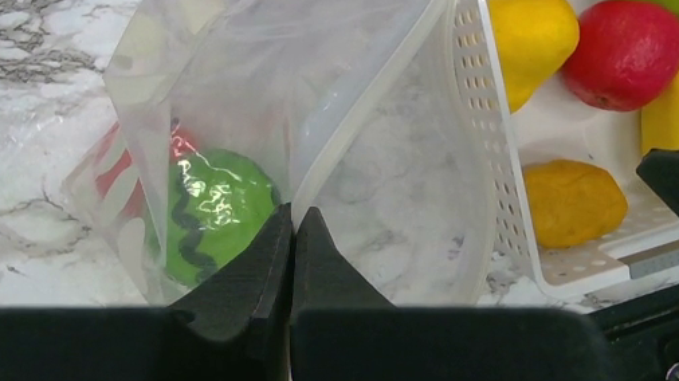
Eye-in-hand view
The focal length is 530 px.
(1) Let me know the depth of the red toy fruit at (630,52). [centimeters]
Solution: 34
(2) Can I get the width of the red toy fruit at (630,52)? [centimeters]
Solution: 6
